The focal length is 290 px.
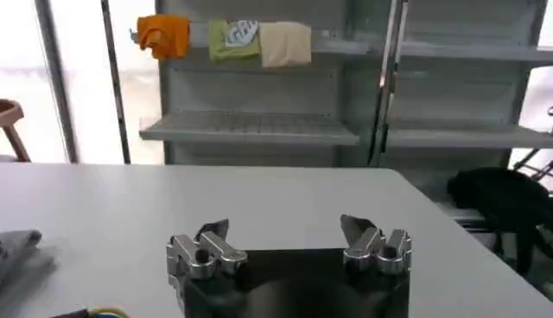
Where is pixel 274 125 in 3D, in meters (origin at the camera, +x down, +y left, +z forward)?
(-0.175, 0.025, 1.297)

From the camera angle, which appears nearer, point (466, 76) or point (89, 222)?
point (89, 222)

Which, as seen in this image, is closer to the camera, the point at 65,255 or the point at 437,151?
the point at 65,255

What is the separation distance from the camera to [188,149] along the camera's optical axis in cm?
153.6

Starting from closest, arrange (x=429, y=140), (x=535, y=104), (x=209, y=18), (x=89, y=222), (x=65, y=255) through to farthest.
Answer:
(x=65, y=255), (x=89, y=222), (x=429, y=140), (x=209, y=18), (x=535, y=104)

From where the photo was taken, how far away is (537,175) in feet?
5.407

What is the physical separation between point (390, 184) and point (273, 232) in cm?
30.5

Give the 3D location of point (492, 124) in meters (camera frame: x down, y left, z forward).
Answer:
(-0.209, -1.120, 1.494)

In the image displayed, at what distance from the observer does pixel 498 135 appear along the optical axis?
131.0 cm

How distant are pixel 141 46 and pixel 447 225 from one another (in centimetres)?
111.0

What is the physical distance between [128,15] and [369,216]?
167.5 centimetres

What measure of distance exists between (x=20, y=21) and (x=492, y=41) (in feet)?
8.272

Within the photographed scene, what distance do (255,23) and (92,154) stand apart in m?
1.402

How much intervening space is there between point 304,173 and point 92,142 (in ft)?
5.508

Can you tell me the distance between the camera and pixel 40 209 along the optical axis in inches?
17.36

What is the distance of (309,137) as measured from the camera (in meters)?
1.175

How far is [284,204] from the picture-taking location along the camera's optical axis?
492mm

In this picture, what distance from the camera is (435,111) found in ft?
5.032

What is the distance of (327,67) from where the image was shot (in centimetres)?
144.7

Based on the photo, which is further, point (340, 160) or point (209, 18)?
point (340, 160)

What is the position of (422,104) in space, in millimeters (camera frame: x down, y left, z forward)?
(-317, -763, 1517)

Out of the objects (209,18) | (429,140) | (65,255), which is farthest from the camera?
(209,18)

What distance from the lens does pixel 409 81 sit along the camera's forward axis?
4.823 ft
